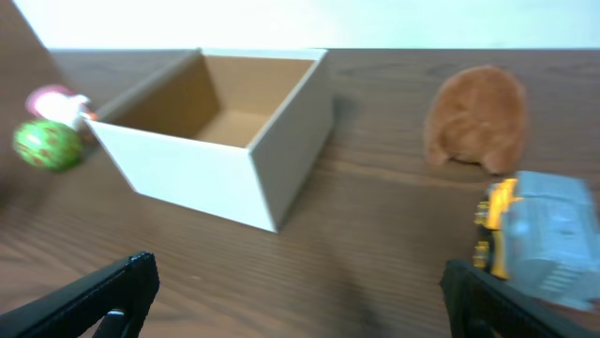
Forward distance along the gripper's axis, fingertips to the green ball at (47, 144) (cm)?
29.0 cm

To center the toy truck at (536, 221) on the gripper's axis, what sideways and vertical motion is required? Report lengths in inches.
Right 5.9 in and down 1.5 in

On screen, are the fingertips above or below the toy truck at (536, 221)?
Below

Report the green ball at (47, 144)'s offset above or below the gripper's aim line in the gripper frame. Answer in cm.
Down 6.2 cm

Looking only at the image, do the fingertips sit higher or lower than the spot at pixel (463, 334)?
Higher

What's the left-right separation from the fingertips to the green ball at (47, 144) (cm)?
Left 32.3 cm

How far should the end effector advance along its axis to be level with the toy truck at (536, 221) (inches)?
3.5 in

